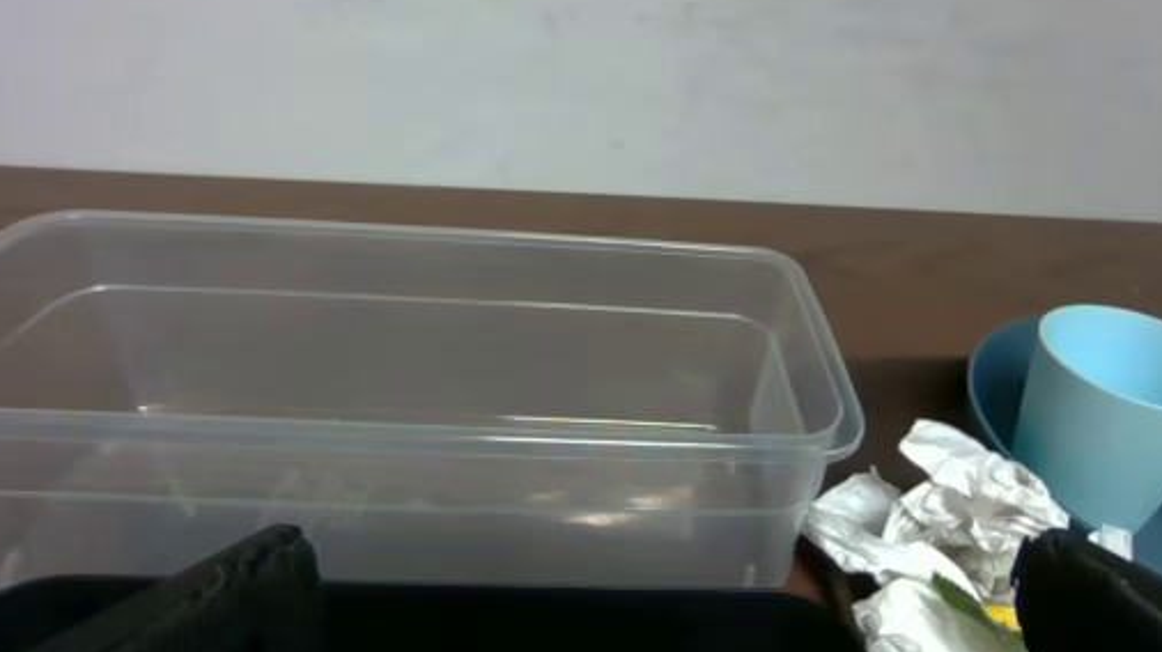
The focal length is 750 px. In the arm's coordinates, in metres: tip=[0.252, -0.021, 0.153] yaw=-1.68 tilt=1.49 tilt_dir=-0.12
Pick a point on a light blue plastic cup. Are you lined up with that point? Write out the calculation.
Light blue plastic cup: at (1117, 441)
Where the gripper would land if lowered straight down: below the image
Offset right in the image ≈ 0.183 m
Offset up in the image ≈ 0.152 m
Image right, in the arm's axes = (cos(yaw), sin(yaw)) = (cos(-1.68), sin(-1.68)) = (-0.109, -0.994)
Image up, in the arm's axes = (-sin(yaw), cos(yaw)) = (0.994, -0.109)
Move = offset right × image right + offset up × image up = 0.183 × (-0.109, -0.994) + 0.152 × (0.994, -0.109) = (0.131, -0.198) m
New position = tip + move = (0.252, -0.021) + (0.131, -0.198) = (0.383, -0.219) m
Distance to move = √(0.131² + (-0.198)²) = 0.237 m
Lined up (within 0.02 m)? 0.237 ≥ 0.02, so no
